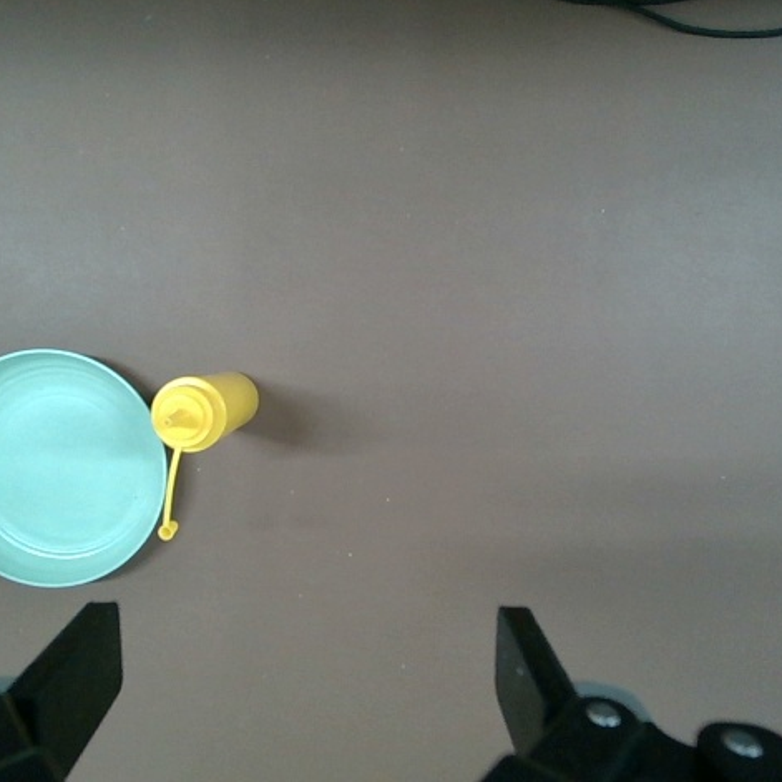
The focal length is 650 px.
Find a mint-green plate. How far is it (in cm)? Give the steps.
Location: (47, 459)
Edge pixels: (48, 351), (48, 585)
Span in pixels = 585 - 351 = 234 px
True span ≈ 19.6 cm
Distance from the camera = focal length * true span / span in pixels = 650 * 19.6 / 234 = 54.4 cm
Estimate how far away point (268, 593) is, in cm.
55.4
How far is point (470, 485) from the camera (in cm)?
54.1
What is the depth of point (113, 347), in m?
0.542
